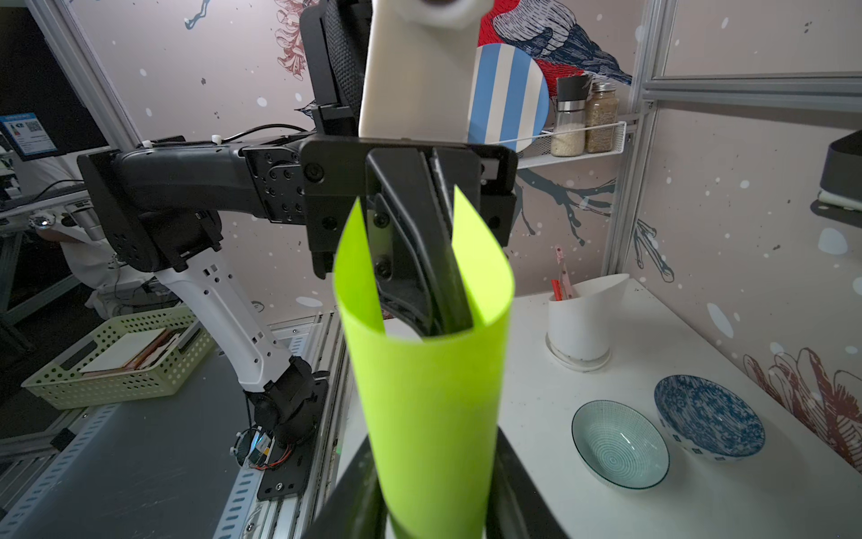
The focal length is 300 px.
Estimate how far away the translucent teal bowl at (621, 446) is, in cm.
40.9
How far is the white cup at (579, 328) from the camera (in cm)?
54.3
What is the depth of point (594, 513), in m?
0.39
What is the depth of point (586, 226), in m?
0.78
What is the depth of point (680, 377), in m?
0.47
